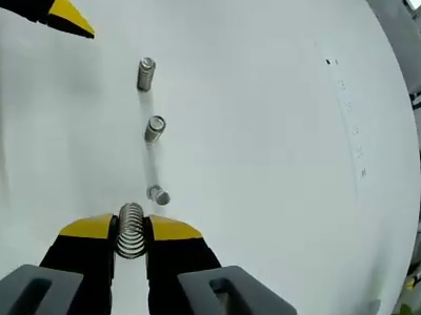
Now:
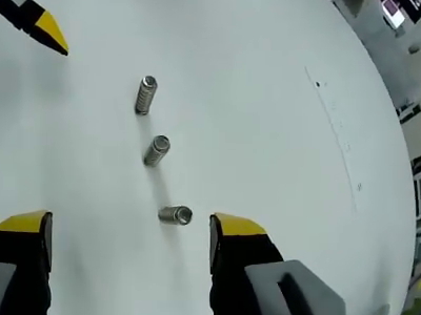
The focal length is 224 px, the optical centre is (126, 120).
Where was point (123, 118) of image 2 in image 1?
[126, 96]
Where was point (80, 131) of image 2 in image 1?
[85, 110]
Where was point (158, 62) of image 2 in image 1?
[161, 39]
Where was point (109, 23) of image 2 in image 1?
[113, 1]
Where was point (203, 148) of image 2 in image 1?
[204, 126]
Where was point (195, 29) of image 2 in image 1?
[200, 4]
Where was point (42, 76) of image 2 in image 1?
[48, 57]
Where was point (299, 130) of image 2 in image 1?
[305, 110]
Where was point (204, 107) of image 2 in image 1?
[207, 84]
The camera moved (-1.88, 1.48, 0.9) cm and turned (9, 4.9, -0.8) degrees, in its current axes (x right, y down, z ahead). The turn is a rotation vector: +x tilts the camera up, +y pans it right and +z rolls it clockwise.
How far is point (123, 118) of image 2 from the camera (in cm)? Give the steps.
Match in image 1: (126, 96)
Lens distortion: small
With the camera's turn undone = (126, 96) rotated by (-9, -4.9, 0.8) degrees = (107, 131)
Disparity in x = 107 - 123 = -16 px
Pixels from centre = 107 - 126 = -19 px
Depth = (focal length * move right - pixels from centre * move ahead) / disparity = (224 * (-1.88) - (-19) * 0.9) / (-16) = (-421.12 - (-17.1)) / (-16) = -404.02 / (-16) = 25.3 cm
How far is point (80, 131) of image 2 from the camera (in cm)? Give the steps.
Match in image 1: (85, 110)
Lens distortion: small
With the camera's turn undone = (85, 110) rotated by (-9, -4.9, 0.8) degrees = (64, 145)
Disparity in x = 64 - 80 = -16 px
Pixels from centre = 64 - 126 = -62 px
Depth = (focal length * move right - pixels from centre * move ahead) / disparity = (224 * (-1.88) - (-62) * 0.9) / (-16) = (-421.12 - (-55.8)) / (-16) = -365.32 / (-16) = 22.8 cm
